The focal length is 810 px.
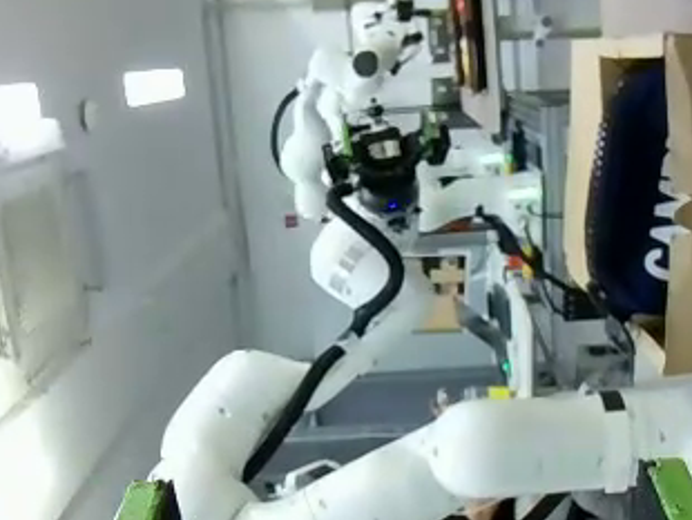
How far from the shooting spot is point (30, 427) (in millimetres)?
2837

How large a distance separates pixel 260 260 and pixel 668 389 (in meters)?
5.076

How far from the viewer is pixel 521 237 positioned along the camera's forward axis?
249.3 cm

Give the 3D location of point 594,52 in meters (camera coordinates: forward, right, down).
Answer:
(0.674, 0.217, -0.182)

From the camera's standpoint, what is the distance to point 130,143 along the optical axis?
13.651 feet

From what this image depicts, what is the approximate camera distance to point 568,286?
2434mm

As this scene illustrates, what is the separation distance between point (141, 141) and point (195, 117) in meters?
1.082

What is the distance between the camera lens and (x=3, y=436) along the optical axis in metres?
2.646

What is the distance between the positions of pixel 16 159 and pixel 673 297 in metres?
2.857

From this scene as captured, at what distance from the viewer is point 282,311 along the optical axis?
588.4 cm

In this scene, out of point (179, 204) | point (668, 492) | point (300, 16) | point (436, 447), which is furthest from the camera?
point (300, 16)

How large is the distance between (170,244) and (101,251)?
999 mm

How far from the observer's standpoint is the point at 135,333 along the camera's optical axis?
4008mm

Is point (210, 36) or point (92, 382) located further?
point (210, 36)

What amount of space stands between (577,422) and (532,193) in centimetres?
161.3

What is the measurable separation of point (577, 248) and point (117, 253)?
11.027 feet

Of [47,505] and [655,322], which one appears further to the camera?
[47,505]

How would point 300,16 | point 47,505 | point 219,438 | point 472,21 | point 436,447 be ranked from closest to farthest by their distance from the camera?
point 436,447
point 219,438
point 472,21
point 47,505
point 300,16

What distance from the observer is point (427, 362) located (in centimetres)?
499.6

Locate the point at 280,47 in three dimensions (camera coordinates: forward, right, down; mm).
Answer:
(5669, -471, -1514)

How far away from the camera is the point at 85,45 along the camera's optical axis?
3651mm

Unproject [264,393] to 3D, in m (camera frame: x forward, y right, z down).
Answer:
(1.022, -0.104, 0.170)

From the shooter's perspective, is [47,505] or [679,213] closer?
[679,213]
